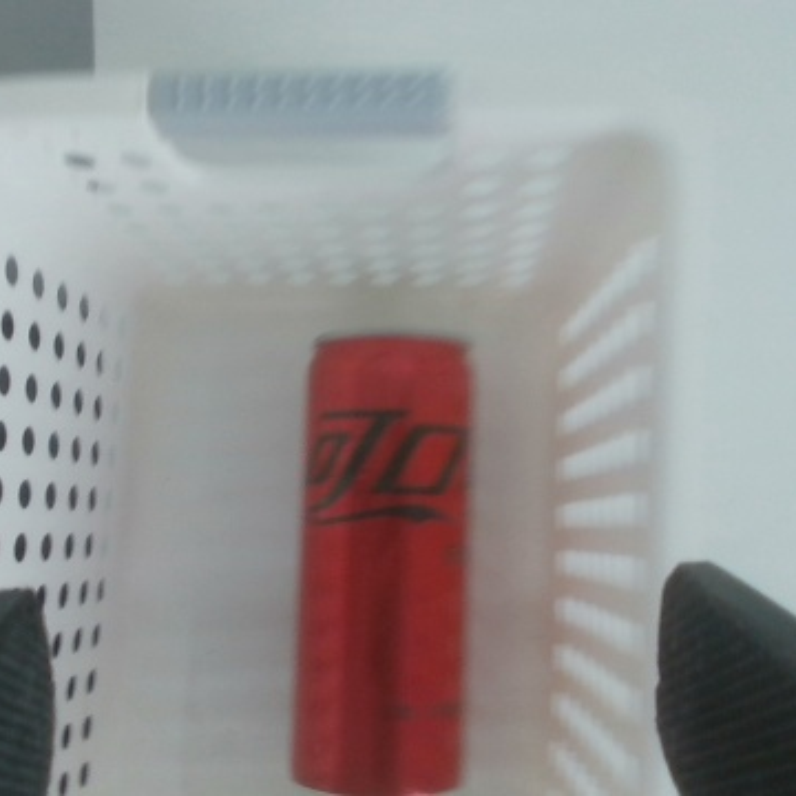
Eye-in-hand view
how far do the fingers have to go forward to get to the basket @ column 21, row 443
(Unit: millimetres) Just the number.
169
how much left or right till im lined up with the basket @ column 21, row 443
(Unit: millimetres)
left by 94
